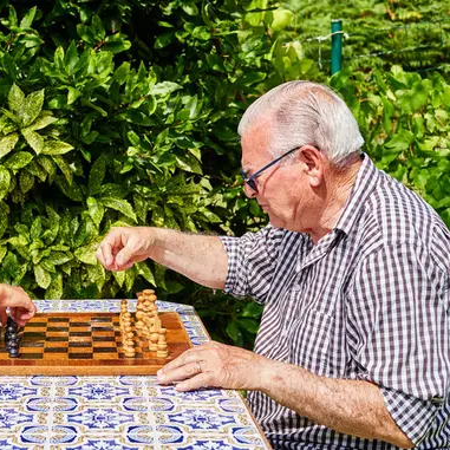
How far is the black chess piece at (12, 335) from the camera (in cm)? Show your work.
Edges: (11, 316), (11, 357)
Physical span: about 13.9 cm
Span in the image = 357 - 316 = 41 px
Focal length: about 890 px
Distance = focal length * physical span / span in the image = 890 * 13.9 / 41 = 301.7 cm
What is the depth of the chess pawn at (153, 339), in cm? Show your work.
Edges: (154, 327), (152, 351)
Physical span: about 8.2 cm
Span in the image = sqrt((154 - 152)^2 + (351 - 327)^2) = 24 px
Distance = focal length * physical span / span in the image = 890 * 8.2 / 24 = 304.1 cm
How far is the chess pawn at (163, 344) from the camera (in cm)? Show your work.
Edges: (162, 333), (162, 357)
Physical span: about 8.1 cm
Span in the image = 357 - 333 = 24 px
Distance = focal length * physical span / span in the image = 890 * 8.1 / 24 = 300.4 cm
